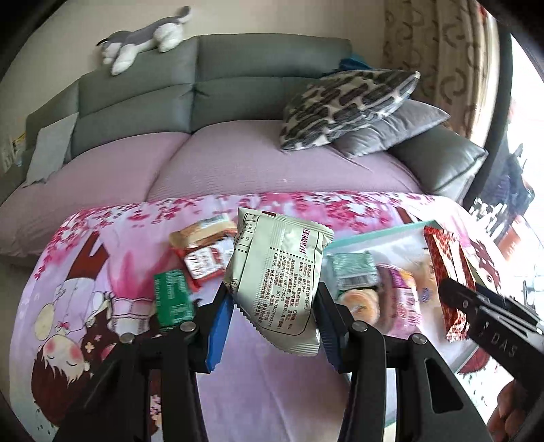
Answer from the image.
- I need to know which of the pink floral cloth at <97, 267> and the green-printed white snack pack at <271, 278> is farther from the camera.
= pink floral cloth
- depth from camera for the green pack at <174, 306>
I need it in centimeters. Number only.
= 19.9
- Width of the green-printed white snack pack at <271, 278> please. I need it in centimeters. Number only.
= 4.8
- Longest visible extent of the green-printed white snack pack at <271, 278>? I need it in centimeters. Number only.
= 6.9
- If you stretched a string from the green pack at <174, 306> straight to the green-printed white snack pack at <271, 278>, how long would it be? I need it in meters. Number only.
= 0.152
